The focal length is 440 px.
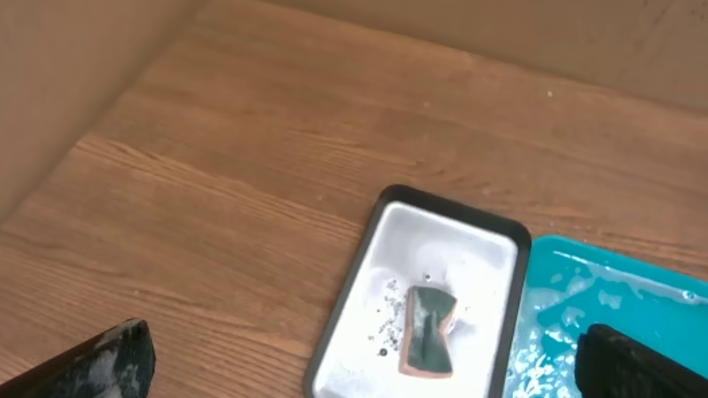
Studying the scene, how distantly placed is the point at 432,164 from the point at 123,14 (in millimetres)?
513

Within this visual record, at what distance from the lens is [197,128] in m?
0.644

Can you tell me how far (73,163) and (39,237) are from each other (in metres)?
0.114

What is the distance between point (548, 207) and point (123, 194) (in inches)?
22.23

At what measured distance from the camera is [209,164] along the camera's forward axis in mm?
611

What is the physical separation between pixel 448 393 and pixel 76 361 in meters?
0.439

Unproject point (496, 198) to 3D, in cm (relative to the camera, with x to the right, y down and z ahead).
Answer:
(19.0, -0.1, 57.8)

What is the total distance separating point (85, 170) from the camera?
0.607m

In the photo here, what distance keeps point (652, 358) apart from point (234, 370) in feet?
1.521

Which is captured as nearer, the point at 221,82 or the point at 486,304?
the point at 486,304

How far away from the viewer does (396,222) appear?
0.550 metres

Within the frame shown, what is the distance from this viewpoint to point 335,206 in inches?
22.62

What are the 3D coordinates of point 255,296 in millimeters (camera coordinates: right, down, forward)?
(-115, 113, 515)

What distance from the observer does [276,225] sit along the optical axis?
562mm

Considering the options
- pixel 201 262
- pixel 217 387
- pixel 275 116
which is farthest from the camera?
pixel 275 116

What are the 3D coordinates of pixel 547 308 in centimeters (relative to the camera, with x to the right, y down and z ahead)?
(22.2, 12.6, 49.6)

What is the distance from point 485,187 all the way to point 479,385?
0.829 feet

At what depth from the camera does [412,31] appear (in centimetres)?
74.7

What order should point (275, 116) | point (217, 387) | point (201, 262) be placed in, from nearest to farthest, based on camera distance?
1. point (217, 387)
2. point (201, 262)
3. point (275, 116)

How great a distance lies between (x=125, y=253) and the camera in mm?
543

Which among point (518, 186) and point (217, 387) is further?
point (518, 186)

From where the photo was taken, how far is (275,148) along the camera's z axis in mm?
624

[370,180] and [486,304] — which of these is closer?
[486,304]
